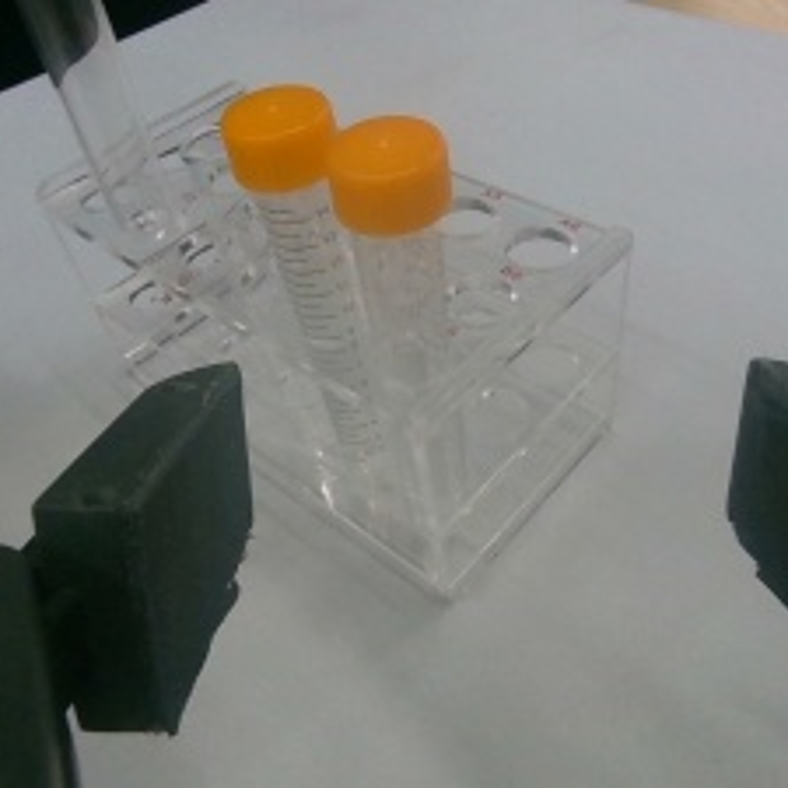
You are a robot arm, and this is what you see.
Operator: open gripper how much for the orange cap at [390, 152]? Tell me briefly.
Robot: The width of the orange cap at [390, 152] is 20 millimetres.
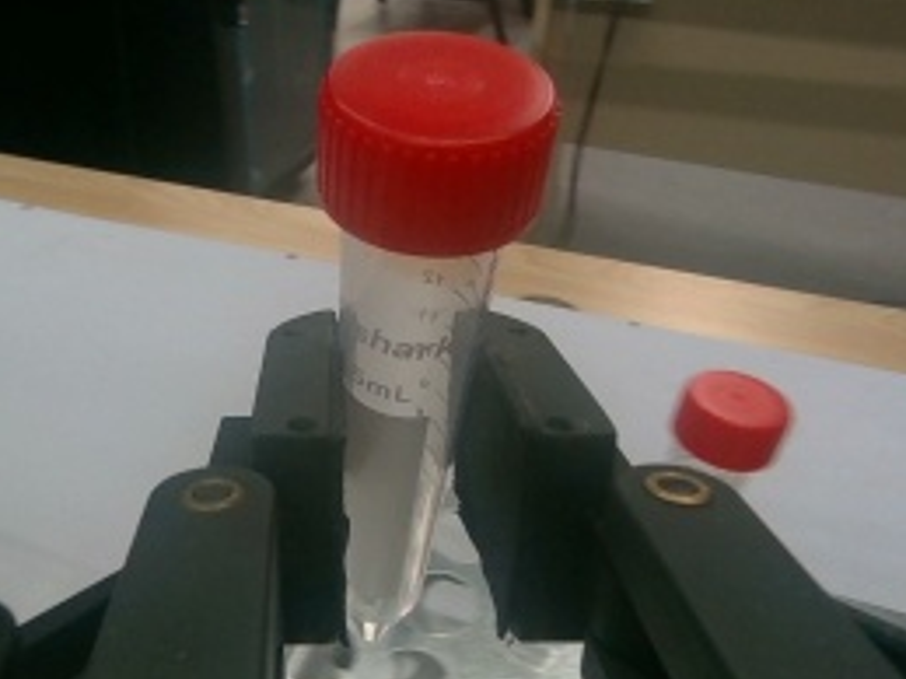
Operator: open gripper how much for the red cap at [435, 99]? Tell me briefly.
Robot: The width of the red cap at [435, 99] is 21 millimetres.
